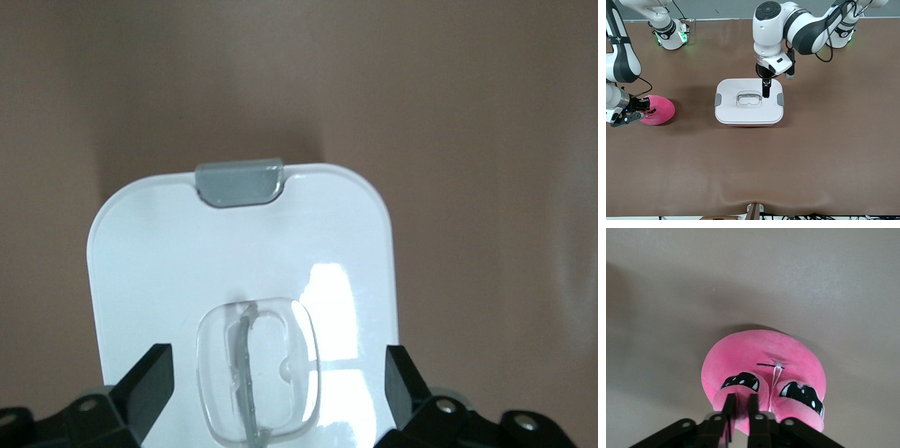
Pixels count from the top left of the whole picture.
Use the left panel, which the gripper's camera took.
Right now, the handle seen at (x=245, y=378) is 5.5 inches from the gripper tips.
